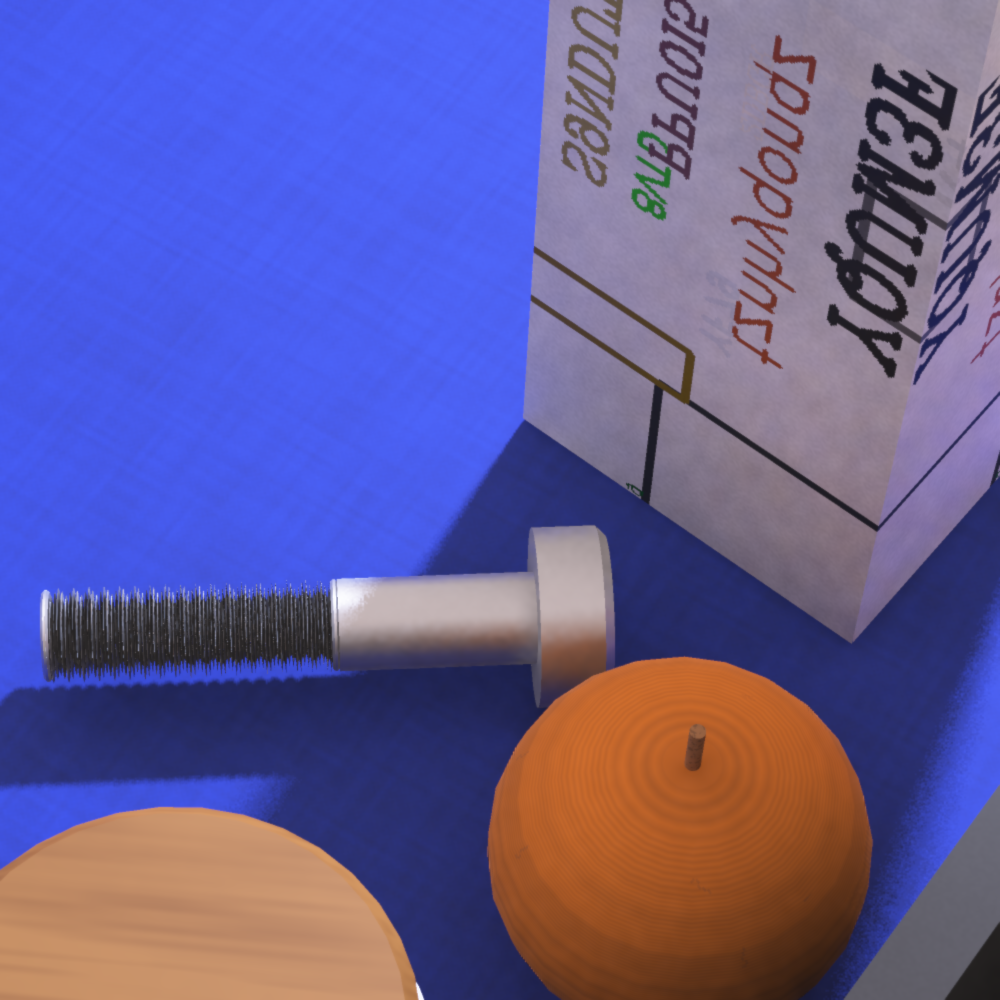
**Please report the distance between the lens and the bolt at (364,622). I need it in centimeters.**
57.6 cm

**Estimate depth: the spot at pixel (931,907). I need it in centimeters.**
44.3 cm

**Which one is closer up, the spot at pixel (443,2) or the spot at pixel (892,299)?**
the spot at pixel (892,299)

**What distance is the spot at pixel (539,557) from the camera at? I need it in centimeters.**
57.5 cm

